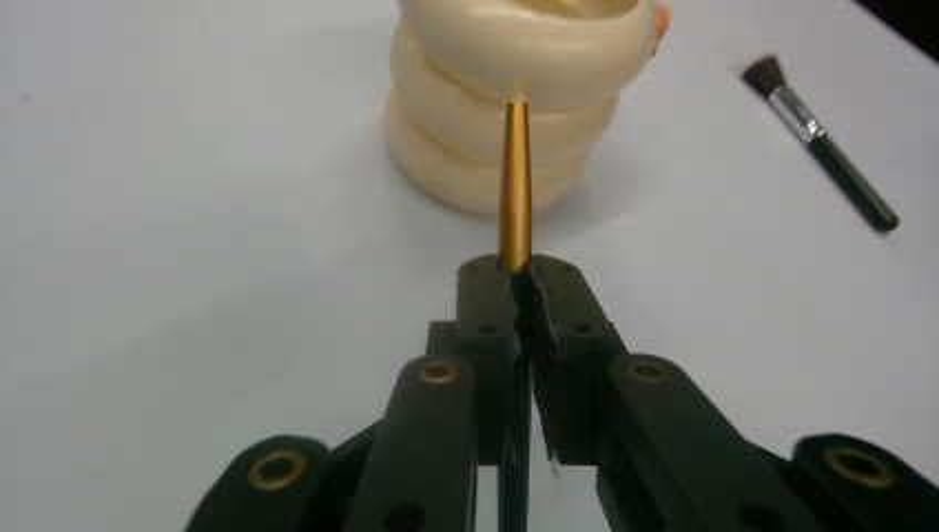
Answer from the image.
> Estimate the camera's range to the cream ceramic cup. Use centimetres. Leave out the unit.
17
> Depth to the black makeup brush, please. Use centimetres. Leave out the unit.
34
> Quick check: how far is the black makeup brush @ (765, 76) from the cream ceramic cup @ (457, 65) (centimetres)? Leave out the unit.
28
